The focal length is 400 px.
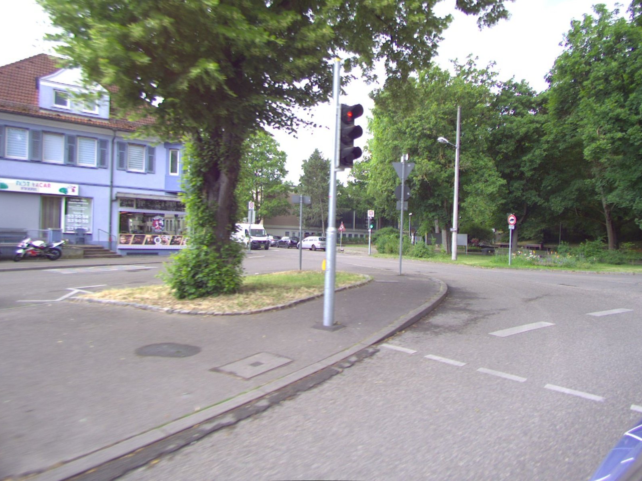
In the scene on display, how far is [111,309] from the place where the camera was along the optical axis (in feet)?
23.9

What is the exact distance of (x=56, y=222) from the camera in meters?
22.2

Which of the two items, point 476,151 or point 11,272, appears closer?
point 11,272

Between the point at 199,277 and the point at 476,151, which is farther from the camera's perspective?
the point at 476,151

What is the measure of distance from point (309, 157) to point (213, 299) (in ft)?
166

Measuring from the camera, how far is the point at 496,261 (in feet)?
82.6

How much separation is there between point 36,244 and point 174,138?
1503 cm

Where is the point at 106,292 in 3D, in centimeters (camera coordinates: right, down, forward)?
(-498, 117, 922)

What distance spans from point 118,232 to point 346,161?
21398 mm

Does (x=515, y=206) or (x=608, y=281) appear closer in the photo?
(x=608, y=281)

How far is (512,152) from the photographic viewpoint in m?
37.6

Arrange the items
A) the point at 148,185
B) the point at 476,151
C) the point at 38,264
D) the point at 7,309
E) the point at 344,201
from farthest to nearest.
the point at 344,201
the point at 476,151
the point at 148,185
the point at 38,264
the point at 7,309

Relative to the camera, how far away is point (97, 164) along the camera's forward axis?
2290cm

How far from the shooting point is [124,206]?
23725 millimetres

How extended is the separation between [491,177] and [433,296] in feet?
78.8

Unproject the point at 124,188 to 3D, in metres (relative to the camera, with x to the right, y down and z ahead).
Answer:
(-11.74, -3.03, 23.73)

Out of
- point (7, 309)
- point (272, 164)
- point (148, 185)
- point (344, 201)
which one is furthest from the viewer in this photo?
point (344, 201)

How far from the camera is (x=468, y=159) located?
99.1 ft

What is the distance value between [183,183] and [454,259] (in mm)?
22681

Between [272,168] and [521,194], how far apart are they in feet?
122

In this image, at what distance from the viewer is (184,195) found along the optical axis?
330 inches

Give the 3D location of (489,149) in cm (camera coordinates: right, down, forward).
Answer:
(1392, -726, 3295)

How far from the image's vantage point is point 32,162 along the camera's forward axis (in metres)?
21.2
